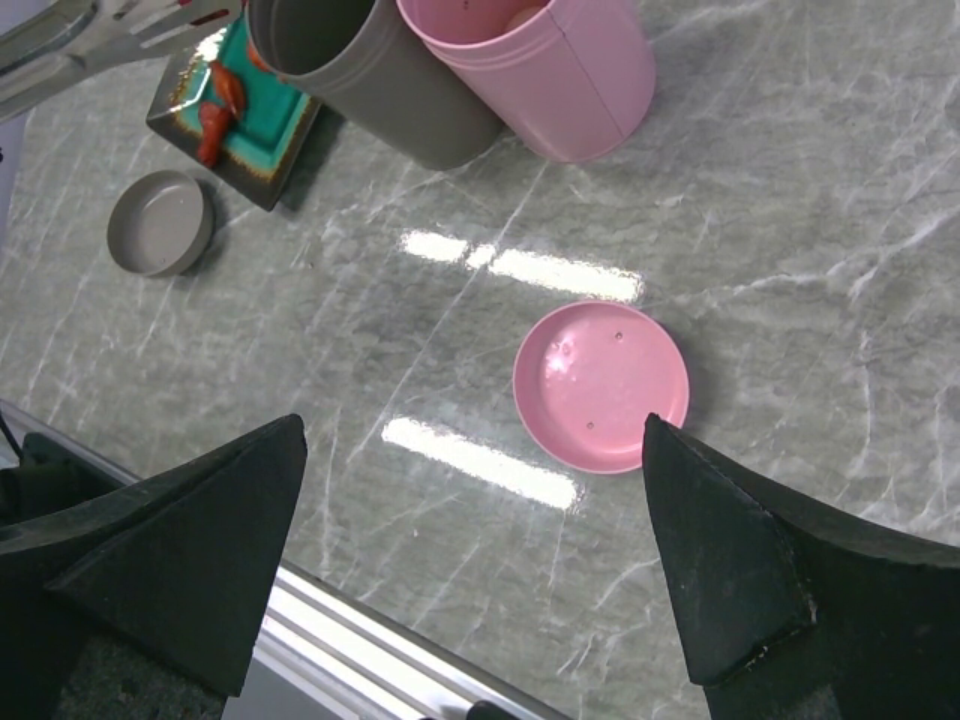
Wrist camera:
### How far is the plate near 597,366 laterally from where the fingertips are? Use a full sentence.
The sideways correction needed to align the end effector with the plate near 597,366 is 7.4 cm right.

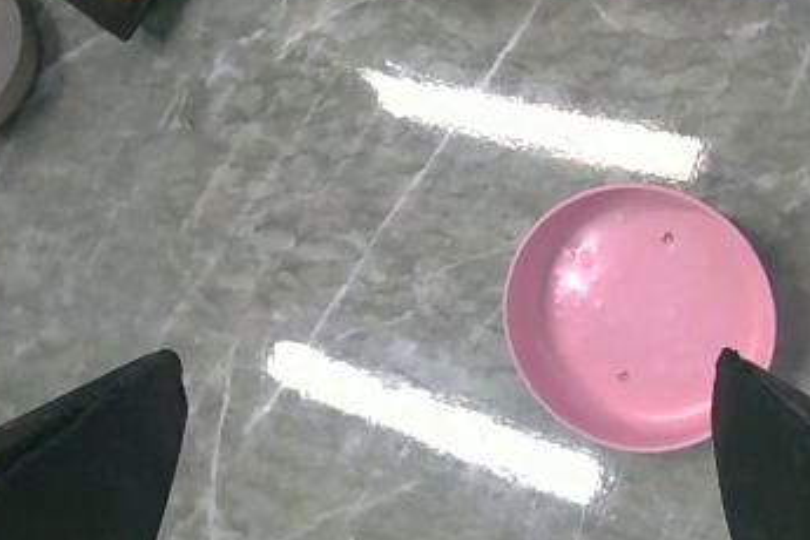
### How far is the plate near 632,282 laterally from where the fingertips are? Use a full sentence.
The sideways correction needed to align the end effector with the plate near 632,282 is 7.1 cm right.

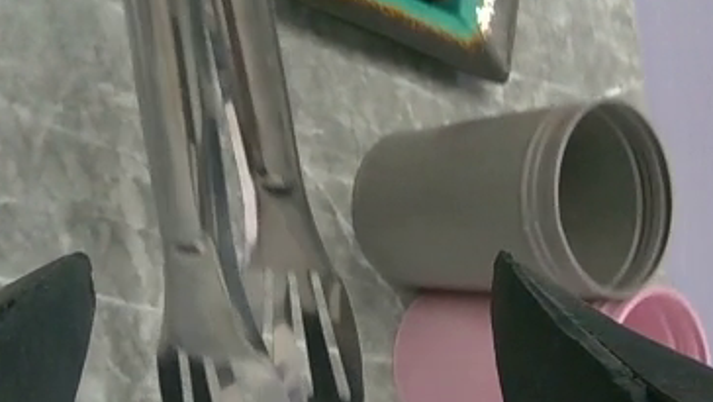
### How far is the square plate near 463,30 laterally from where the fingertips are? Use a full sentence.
The sideways correction needed to align the end effector with the square plate near 463,30 is 10.7 cm right.

